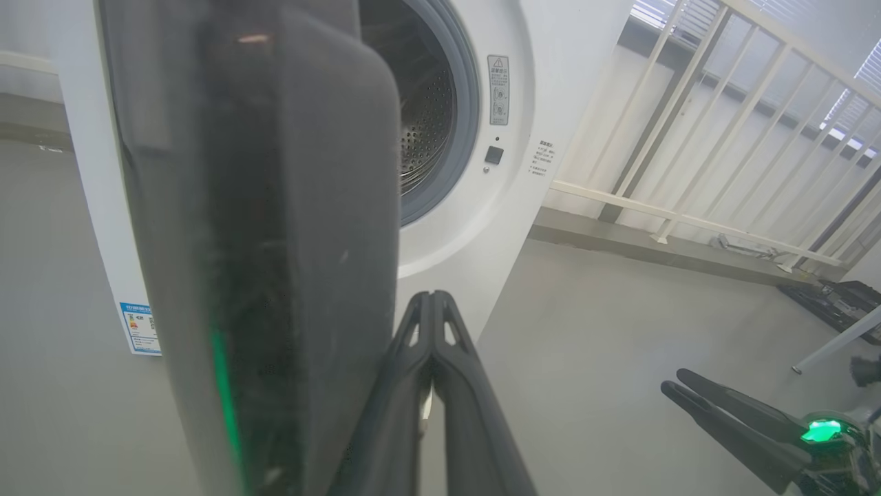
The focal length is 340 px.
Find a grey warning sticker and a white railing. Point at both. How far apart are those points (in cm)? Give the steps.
Grey warning sticker: at (497, 60), depth ≈ 40.1 cm
White railing: at (790, 236), depth ≈ 168.4 cm
Difference in the image plane ≈ 176.6 cm
Depth difference = 168.4 − 40.1 = 128.3 cm
Distance = √(difference in the image plane² + depth difference²) = √(176.6² + 128.3²) = 218.3 cm
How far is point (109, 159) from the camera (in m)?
0.38
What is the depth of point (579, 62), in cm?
39.9
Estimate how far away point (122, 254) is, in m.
0.44
